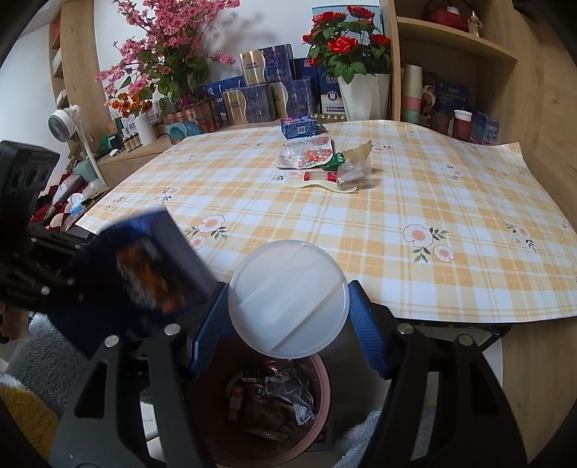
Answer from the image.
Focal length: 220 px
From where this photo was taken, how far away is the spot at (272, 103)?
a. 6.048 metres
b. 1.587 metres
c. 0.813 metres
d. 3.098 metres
c
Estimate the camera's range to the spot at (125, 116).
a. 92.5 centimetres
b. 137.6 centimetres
a
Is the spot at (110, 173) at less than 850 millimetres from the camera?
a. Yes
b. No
b
